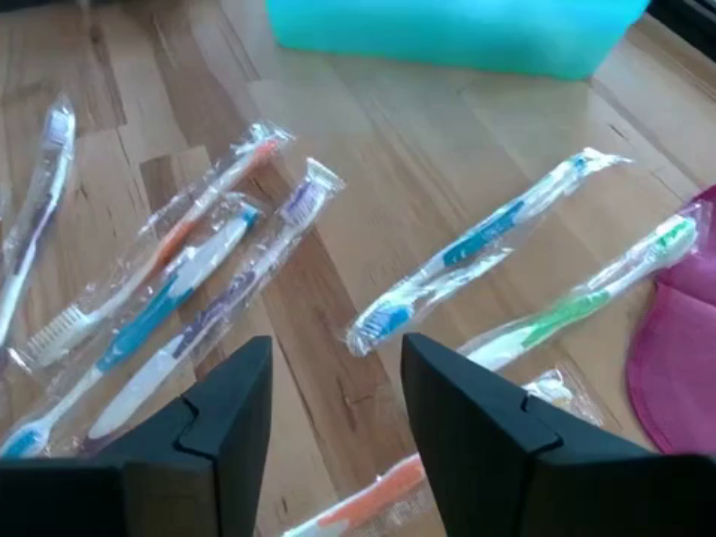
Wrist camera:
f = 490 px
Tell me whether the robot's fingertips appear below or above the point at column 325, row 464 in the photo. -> In the photo, the robot's fingertips are above the point at column 325, row 464.
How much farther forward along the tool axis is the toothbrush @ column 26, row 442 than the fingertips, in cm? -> 7.6 centimeters.
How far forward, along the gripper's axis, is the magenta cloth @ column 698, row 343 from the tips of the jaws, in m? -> Looks like 0.110 meters.
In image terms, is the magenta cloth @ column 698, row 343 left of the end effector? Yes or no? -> no
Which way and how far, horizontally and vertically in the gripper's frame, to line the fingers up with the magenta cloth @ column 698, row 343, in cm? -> Move 18.4 centimeters to the right and 6.2 centimeters down.
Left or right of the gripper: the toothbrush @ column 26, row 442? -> Left for the toothbrush @ column 26, row 442.
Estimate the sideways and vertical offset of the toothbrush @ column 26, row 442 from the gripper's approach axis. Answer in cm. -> Aligning the claw with the toothbrush @ column 26, row 442 in the tool frame takes 13.2 centimeters to the left and 9.2 centimeters down.
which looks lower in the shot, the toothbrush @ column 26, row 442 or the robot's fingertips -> The toothbrush @ column 26, row 442 is lower in the shot.
